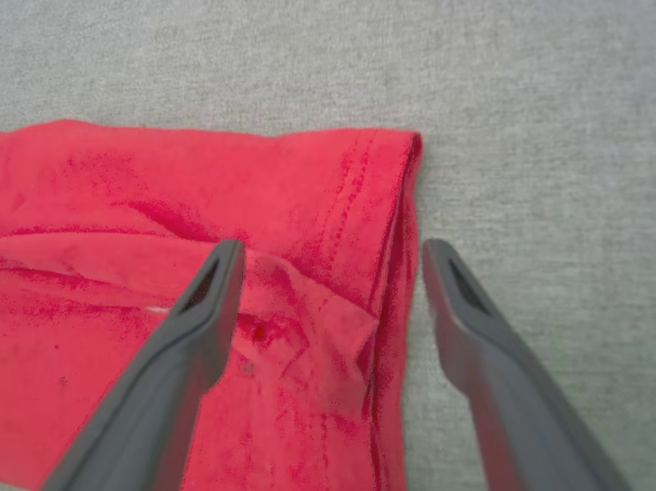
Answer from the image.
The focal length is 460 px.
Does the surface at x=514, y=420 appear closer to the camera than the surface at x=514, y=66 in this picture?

Yep

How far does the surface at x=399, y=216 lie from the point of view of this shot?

13.5 centimeters, roughly.

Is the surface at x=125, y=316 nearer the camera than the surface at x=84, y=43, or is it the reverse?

The surface at x=125, y=316 is nearer.

